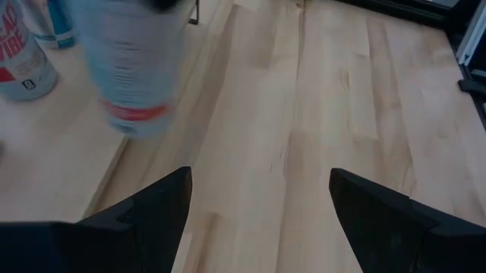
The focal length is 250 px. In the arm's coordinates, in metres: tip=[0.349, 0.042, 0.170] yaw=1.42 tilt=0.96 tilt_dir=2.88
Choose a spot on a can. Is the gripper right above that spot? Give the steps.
Can: at (27, 71)
Where the gripper would land: (229, 254)
Offset right in the picture ≈ -0.205 m
Offset up in the picture ≈ 0.136 m
Picture right, in the arm's axes = (cos(yaw), sin(yaw)) = (cos(1.42), sin(1.42)) = (0.150, 0.989)
Picture up, in the arm's axes = (-sin(yaw), cos(yaw)) = (-0.989, 0.150)
Move = offset right × picture right + offset up × picture up = -0.205 × (0.150, 0.989) + 0.136 × (-0.989, 0.150) = (-0.165, -0.182) m
New position = tip + move = (0.349, 0.042) + (-0.165, -0.182) = (0.184, -0.140) m
Length of the move = √((-0.165)² + (-0.182)²) = 0.246 m
Lined up (within 0.02 m)? 0.246 ≥ 0.02, so no
